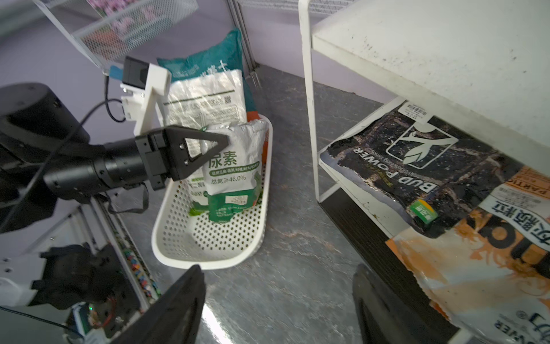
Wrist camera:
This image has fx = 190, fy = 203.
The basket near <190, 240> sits 17.1 inches from the gripper's fingertips.
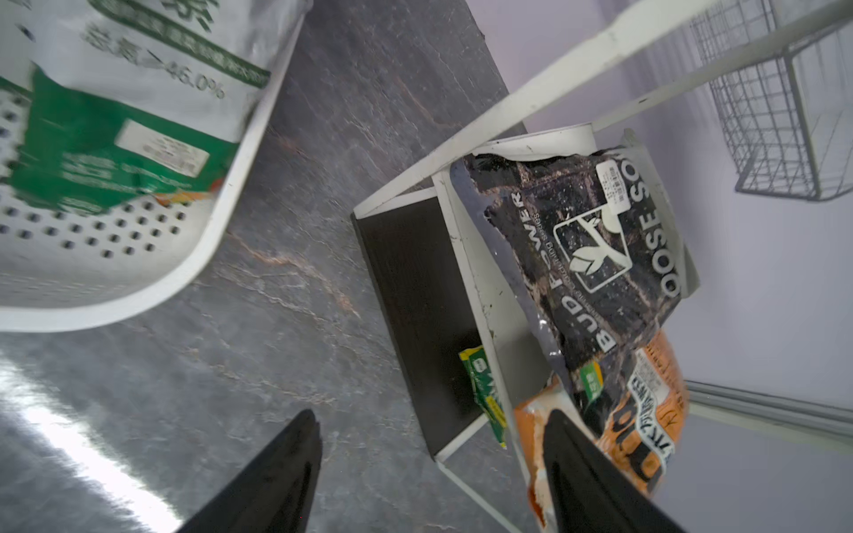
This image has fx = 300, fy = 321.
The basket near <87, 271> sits 11.5 inches from the gripper's fingertips.
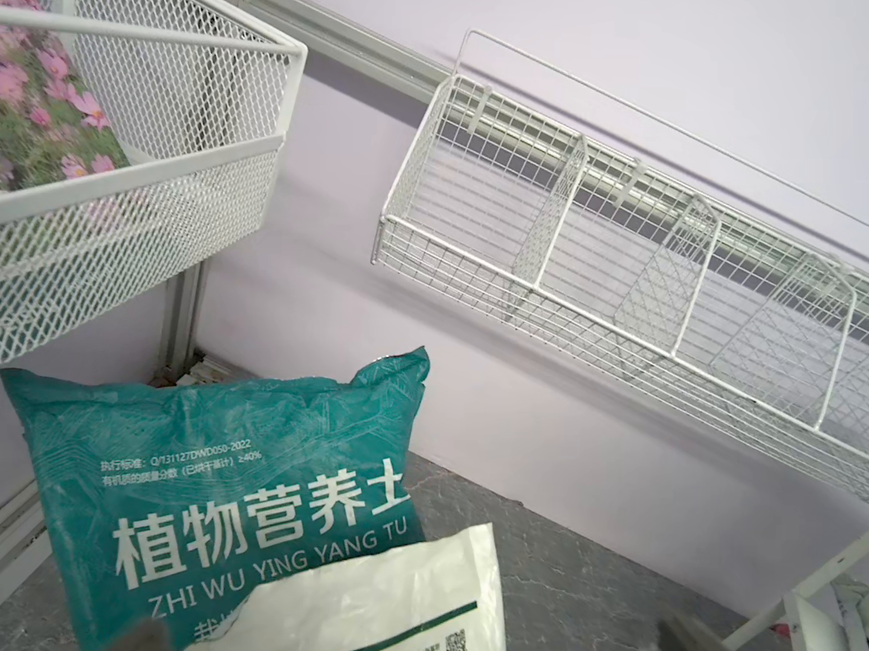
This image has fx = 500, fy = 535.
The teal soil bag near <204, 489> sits 7.6 inches from the gripper's fingertips.
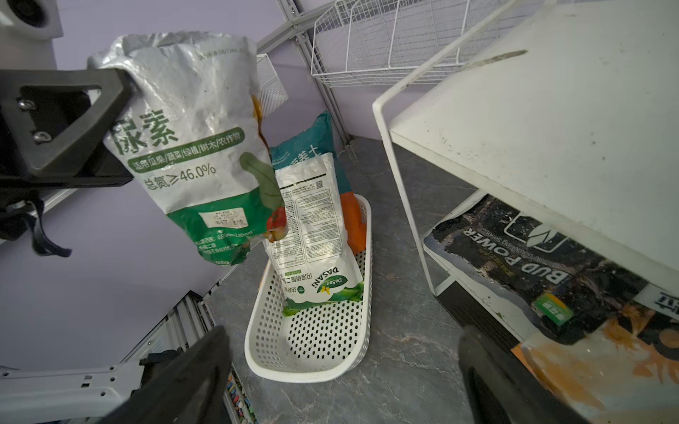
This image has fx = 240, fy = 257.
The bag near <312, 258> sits 14.8 inches from the gripper's fingertips.
